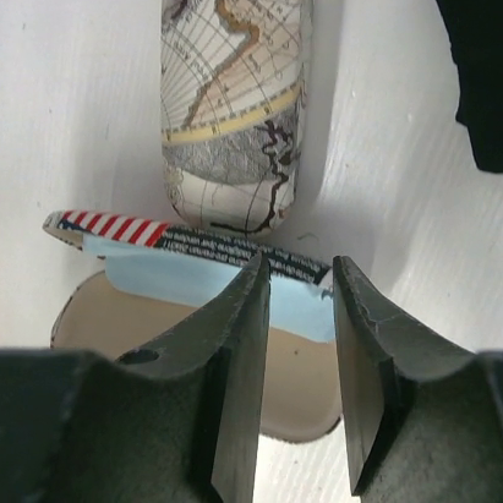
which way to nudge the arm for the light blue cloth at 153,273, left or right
left
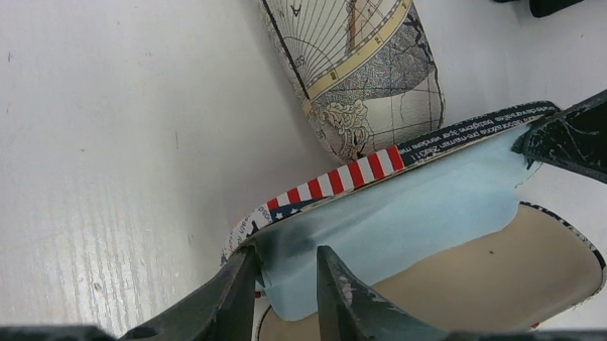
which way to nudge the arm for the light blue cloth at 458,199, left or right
right
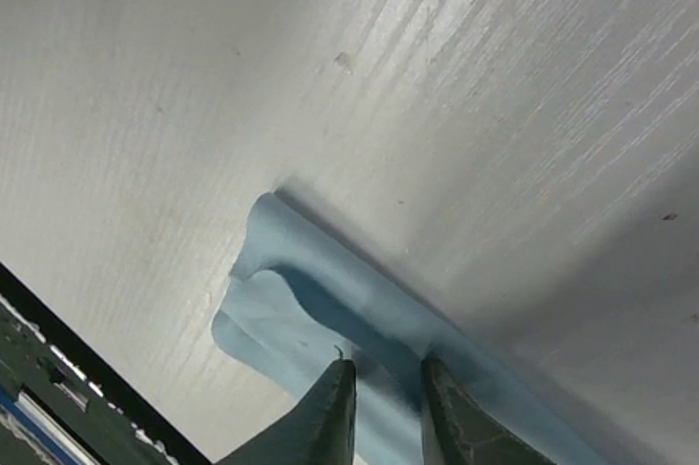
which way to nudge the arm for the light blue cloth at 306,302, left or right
left
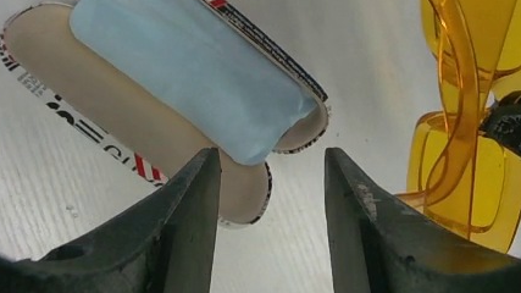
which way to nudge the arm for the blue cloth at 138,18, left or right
left
